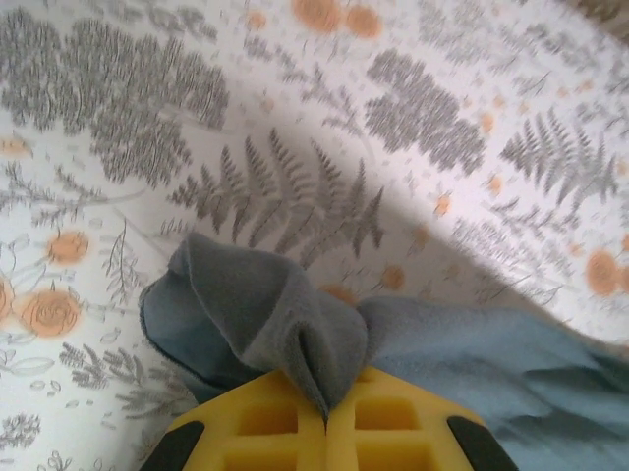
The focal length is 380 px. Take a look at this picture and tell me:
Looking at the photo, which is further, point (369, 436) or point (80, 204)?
point (80, 204)

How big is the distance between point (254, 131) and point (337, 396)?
234 millimetres

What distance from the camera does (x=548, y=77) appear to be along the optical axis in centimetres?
38.5

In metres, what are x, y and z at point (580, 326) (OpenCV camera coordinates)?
(0.249, 0.086, 0.360)

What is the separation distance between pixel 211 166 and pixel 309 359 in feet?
0.685

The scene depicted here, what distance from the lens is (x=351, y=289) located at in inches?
11.24

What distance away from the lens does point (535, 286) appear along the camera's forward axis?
13.63 inches

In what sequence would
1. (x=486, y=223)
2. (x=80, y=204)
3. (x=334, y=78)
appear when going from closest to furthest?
(x=80, y=204)
(x=334, y=78)
(x=486, y=223)

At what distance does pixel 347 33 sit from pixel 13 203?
10.42 inches

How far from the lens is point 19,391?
0.212m

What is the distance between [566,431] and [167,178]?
33.1 centimetres

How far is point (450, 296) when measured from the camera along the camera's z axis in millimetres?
314

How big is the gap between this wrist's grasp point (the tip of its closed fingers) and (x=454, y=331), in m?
0.162

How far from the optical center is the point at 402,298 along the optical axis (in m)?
0.297

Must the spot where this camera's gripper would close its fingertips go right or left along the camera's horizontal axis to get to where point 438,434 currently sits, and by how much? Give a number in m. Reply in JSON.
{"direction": "right", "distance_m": 0.017}

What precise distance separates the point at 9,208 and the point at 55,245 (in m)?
0.032

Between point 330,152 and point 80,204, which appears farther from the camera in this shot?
point 330,152

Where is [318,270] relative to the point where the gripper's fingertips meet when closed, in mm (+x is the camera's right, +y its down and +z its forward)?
(-1, -10, 185)

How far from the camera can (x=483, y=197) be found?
1.107 ft

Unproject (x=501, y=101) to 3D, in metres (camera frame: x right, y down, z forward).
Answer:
(0.174, -0.127, 0.359)

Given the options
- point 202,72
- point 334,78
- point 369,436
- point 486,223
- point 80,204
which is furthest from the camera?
point 486,223

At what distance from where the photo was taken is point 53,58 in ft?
0.776

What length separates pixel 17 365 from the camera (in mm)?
213

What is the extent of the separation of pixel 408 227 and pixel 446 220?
3.9 centimetres

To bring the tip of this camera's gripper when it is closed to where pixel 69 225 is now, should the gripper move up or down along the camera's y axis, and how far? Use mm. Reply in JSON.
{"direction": "up", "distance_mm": 41}

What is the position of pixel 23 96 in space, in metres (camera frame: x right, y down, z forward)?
(-0.178, -0.084, 0.229)

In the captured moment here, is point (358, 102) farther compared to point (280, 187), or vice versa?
point (358, 102)
